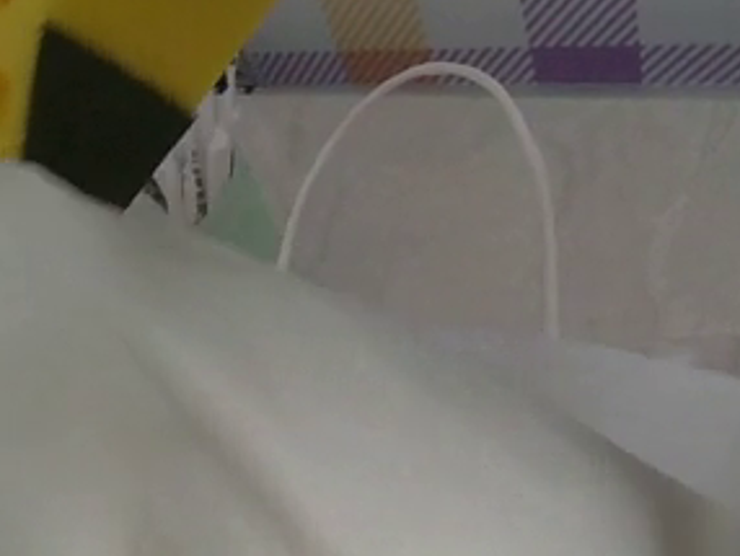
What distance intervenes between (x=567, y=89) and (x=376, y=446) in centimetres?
73.9

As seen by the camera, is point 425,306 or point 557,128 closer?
point 425,306

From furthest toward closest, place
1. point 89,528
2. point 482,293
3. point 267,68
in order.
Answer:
point 267,68 → point 482,293 → point 89,528

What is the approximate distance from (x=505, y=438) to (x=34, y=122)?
0.055 m

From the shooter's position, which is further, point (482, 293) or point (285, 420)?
point (482, 293)

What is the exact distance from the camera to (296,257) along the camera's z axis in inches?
29.25

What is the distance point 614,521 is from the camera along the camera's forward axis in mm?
96

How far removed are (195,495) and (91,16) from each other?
0.048m

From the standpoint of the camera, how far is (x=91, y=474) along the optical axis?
0.294ft

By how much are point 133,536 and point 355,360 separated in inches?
1.04

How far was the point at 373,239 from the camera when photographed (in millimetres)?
731

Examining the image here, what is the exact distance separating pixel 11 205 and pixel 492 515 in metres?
0.052

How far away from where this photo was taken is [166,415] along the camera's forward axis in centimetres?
8.9

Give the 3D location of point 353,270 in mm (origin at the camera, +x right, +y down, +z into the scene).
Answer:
(-12, -4, 716)

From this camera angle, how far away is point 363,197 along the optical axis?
76.6 cm

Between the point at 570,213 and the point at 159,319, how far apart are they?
24.44 inches

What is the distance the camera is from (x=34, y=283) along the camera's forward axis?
91 mm

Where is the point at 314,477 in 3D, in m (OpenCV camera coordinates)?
(-0.005, 0.017, 0.087)

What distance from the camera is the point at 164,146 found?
0.119 m

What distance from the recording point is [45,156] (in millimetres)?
104

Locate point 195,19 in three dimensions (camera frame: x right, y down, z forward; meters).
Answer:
(-0.019, -0.028, 0.115)

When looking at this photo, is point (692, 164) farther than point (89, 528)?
Yes

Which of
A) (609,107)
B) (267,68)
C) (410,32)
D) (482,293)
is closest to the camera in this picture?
(482,293)
